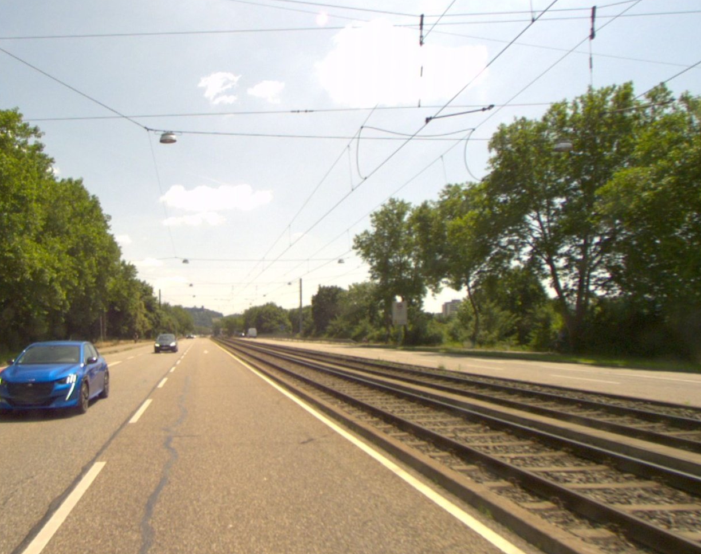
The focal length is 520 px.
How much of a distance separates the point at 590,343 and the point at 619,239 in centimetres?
742

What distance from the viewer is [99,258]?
48.0 meters

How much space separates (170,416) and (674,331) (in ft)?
119

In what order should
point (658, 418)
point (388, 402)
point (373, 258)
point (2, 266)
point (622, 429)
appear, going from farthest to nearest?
1. point (373, 258)
2. point (2, 266)
3. point (388, 402)
4. point (658, 418)
5. point (622, 429)

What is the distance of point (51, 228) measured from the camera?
3586cm

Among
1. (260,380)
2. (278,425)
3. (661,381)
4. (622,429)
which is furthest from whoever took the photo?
(661,381)

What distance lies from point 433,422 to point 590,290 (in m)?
38.2

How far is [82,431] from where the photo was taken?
804 centimetres

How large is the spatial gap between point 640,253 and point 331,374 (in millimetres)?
24591

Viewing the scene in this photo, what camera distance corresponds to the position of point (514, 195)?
41552mm

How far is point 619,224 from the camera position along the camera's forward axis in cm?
3793

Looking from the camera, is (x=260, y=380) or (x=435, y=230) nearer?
(x=260, y=380)

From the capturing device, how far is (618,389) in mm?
17231

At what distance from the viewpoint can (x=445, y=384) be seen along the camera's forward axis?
1792 centimetres

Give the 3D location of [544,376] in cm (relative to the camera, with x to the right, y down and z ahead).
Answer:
(669, 380, 2183)

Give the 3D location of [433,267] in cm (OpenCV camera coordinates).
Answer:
(676, -69, 5288)

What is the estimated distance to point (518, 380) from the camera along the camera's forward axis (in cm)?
1939

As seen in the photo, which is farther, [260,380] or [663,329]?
[663,329]

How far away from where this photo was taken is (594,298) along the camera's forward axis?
4082 cm

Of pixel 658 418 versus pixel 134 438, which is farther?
pixel 658 418

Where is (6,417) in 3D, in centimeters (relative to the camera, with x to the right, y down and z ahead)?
(-655, 264, 844)

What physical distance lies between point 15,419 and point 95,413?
1630 mm

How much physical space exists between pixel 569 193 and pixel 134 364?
32.0 metres
